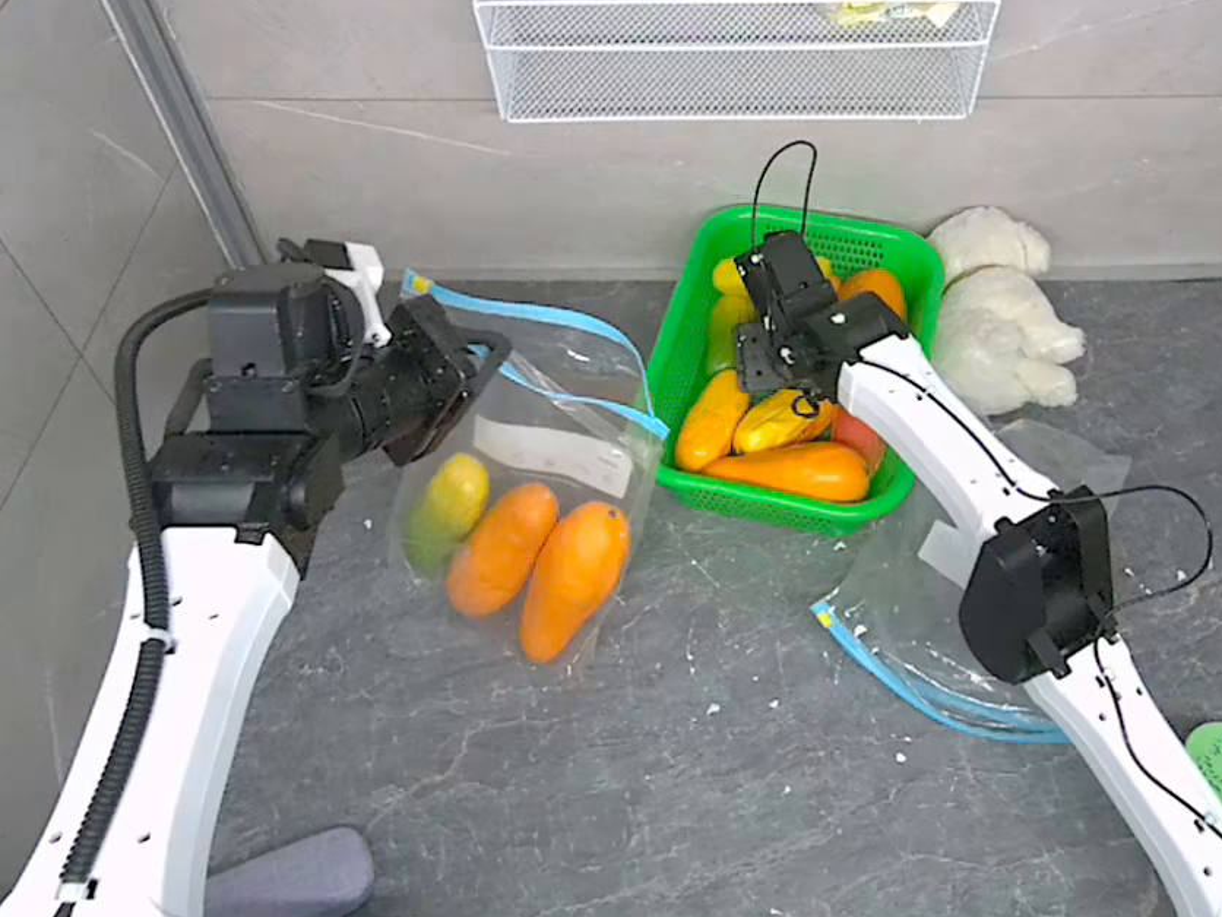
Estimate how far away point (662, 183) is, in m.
1.17
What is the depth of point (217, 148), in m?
1.13
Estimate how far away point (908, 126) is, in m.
1.11
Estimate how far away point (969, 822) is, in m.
0.85
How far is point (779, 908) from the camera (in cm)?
80.9
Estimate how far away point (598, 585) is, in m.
0.89
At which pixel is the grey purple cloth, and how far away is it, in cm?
(326, 875), 79.6 cm
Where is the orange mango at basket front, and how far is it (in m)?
(838, 474), 0.962 m
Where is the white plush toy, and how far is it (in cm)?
(1009, 345), 102.4 cm
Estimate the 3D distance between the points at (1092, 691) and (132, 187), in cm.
97.4
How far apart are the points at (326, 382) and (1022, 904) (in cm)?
64.0
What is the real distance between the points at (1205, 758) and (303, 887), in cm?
69.4
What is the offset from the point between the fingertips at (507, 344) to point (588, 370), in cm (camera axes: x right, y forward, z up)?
4.9, 6.3, -1.9
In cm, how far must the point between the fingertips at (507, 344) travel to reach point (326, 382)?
17.5
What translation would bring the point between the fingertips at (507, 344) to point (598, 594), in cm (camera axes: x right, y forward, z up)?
4.9, 13.9, -20.6
